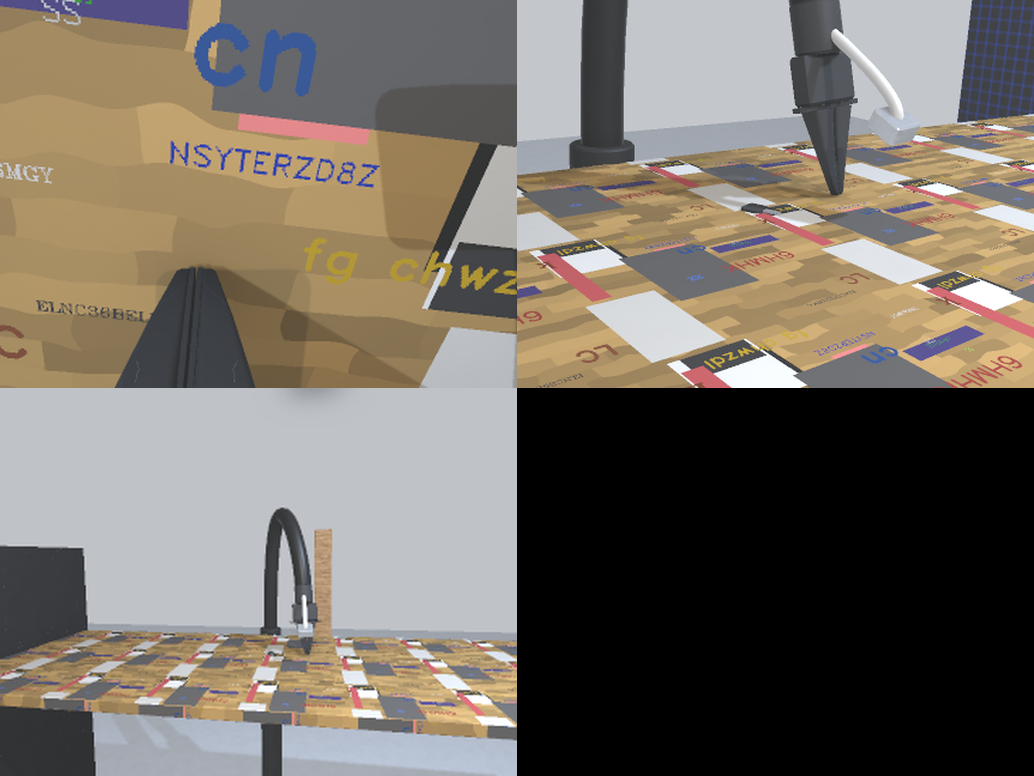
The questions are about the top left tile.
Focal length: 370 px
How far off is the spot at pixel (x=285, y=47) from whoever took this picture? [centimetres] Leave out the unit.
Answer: 8.5
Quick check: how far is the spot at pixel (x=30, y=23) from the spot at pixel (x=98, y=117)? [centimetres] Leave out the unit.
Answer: 2.5
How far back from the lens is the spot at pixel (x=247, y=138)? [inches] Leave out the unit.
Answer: 3.8
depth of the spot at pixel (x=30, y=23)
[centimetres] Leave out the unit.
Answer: 8.1
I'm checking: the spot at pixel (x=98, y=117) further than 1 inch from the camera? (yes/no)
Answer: Yes
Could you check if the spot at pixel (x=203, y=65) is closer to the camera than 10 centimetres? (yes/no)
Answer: Yes
